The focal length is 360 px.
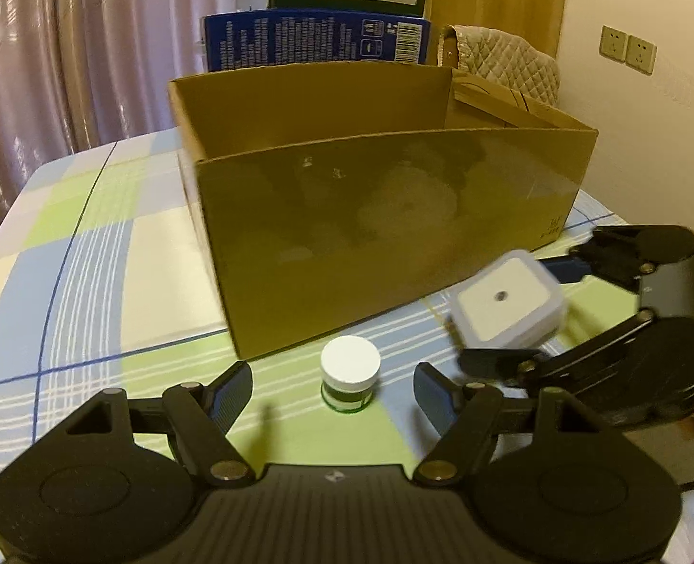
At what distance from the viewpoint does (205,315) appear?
23.2cm

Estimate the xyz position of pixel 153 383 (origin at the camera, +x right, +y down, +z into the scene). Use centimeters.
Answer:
(-11.7, 6.2, 18.8)

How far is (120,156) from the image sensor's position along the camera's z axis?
42.8 cm

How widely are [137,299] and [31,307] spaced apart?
0.11 m

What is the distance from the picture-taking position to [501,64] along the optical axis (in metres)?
0.64

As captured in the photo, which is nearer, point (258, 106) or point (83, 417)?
point (83, 417)

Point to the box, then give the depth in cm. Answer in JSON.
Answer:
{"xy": [381, 207], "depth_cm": 17.6}

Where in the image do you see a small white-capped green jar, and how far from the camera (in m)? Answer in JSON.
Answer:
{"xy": [350, 372], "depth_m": 0.173}

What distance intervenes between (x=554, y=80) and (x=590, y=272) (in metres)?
0.85

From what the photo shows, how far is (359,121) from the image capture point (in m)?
0.37

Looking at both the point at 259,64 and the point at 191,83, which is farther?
the point at 259,64

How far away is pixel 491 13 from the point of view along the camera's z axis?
0.59m

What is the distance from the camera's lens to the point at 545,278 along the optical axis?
184mm

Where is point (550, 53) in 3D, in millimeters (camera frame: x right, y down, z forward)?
(584, -642, 734)

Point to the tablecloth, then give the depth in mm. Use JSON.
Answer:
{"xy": [80, 274], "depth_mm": 248}

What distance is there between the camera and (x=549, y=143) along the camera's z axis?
0.21 m

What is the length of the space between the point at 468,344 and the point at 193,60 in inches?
53.10

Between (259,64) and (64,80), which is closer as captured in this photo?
(259,64)

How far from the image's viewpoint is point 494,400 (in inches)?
3.57

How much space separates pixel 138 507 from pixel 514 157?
0.24m
